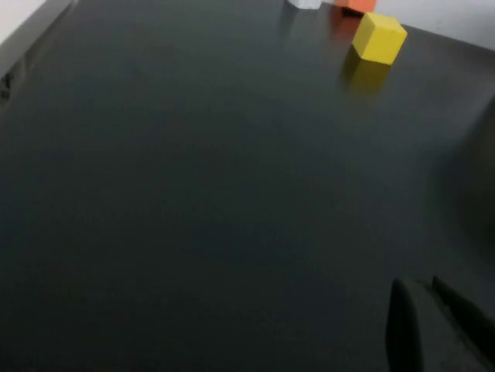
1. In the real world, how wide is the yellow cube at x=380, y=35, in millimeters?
49 mm
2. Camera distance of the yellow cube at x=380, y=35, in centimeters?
The depth is 46.5 cm.
